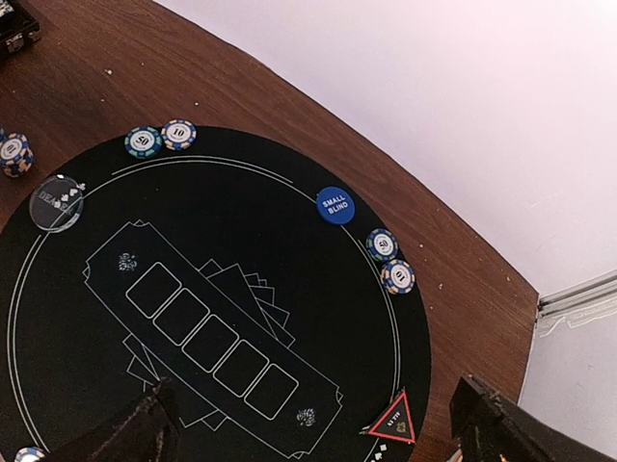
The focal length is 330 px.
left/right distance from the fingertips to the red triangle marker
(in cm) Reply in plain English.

Maybe 7.9 centimetres to the right.

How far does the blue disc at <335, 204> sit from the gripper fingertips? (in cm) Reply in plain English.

I estimate 29.9 centimetres.

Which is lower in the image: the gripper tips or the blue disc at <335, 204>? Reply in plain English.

The gripper tips are lower in the image.

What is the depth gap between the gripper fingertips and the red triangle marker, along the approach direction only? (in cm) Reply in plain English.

The red triangle marker is 12.1 centimetres ahead.

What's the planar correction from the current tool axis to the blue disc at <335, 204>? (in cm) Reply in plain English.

Move the gripper 2.3 centimetres to the right and 3.9 centimetres down.

